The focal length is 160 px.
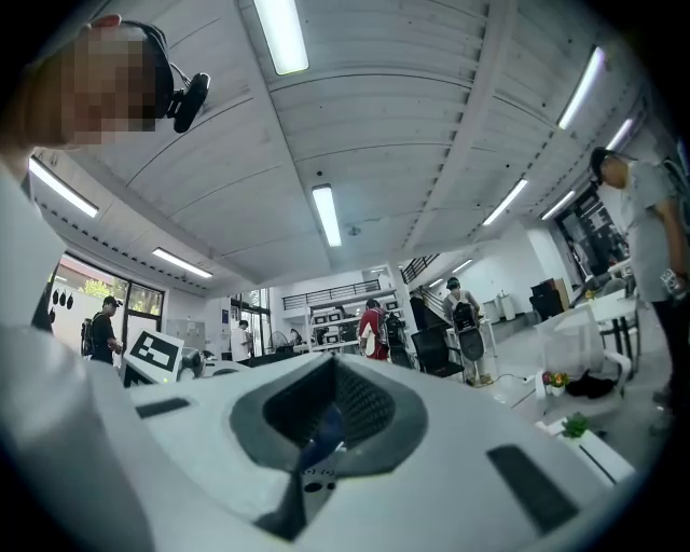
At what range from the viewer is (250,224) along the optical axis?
7.140 feet

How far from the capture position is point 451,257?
4.246 m

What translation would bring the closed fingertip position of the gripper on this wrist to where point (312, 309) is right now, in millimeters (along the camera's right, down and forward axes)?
(-515, 721, 3452)

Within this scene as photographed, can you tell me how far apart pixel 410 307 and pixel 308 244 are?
2.449 m

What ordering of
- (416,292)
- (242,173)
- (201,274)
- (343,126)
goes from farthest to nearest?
1. (416,292)
2. (201,274)
3. (242,173)
4. (343,126)

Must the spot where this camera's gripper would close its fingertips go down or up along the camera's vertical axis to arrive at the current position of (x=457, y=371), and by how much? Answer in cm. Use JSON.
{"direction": "down", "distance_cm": 113.8}

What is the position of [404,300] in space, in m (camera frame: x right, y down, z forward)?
(1.484, 0.537, 3.306)

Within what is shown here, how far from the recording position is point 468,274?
14.548ft

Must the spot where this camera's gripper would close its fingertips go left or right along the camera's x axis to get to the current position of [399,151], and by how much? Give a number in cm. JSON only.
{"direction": "right", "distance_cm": 72.5}

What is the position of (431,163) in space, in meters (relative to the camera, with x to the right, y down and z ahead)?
(1.230, -1.432, 1.660)

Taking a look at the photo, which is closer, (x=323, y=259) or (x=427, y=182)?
(x=427, y=182)

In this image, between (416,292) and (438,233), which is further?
(416,292)

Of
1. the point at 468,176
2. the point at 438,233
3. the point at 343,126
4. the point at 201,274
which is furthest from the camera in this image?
the point at 438,233

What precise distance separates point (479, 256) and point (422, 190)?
11.670ft

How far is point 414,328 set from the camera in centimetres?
306.1

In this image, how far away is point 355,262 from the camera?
385.1cm

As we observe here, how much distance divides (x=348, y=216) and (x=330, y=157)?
1032 mm

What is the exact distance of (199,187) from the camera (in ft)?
4.566

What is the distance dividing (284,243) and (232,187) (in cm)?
133.1

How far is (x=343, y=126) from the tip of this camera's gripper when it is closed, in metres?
1.812

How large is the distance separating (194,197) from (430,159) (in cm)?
292.7

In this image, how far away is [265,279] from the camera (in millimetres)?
3926

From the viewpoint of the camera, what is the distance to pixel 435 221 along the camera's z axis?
9.400 feet

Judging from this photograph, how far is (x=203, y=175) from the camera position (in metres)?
1.284

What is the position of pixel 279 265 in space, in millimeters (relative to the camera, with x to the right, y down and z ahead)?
(-1237, -211, 3503)

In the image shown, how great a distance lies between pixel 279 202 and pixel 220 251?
1.619 m

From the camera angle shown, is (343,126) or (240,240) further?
(240,240)
